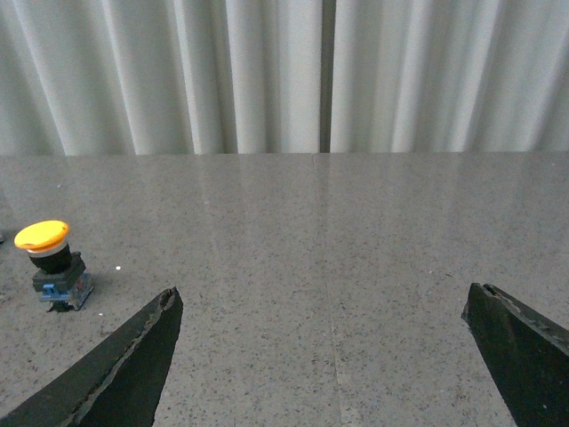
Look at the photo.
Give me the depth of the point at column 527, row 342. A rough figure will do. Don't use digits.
Eight centimetres
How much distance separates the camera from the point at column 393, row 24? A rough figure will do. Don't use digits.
Fifty-seven centimetres
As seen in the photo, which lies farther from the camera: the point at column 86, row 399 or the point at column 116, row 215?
The point at column 116, row 215
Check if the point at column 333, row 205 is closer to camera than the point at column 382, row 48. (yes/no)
Yes
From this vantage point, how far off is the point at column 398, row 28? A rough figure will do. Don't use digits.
Fifty-seven centimetres
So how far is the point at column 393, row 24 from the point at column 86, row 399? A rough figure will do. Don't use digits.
Sixty-five centimetres
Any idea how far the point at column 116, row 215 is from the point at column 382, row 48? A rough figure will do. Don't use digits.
Fifty centimetres
